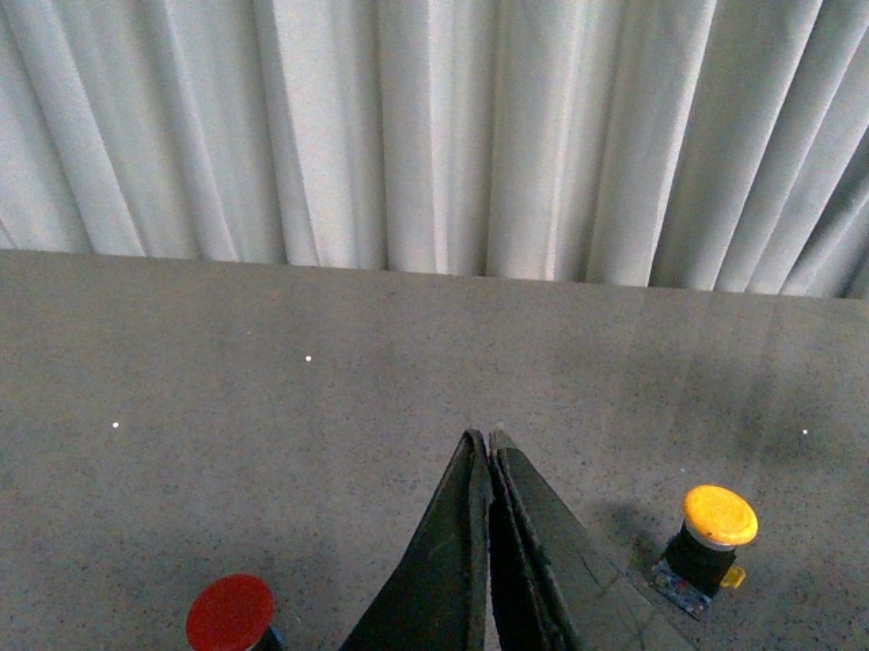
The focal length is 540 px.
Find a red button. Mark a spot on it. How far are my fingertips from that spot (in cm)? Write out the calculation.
Where the fingertips would meet: pixel (481, 447), depth ≈ 10.2 cm
Red button: pixel (232, 612), depth ≈ 23.2 cm
Forward = object depth - fingertip depth = 23.2 - 10.2 = 13.0 cm
Right of the fingertips ≈ -9.6 cm
Down from the fingertips ≈ 9.9 cm
Distance = √(forward² + right² + down²) = √(13.0² + (-9.6)² + 9.9²) = 19.0 cm
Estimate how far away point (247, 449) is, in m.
0.428
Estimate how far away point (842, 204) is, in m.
0.618
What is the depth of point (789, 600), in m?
0.323
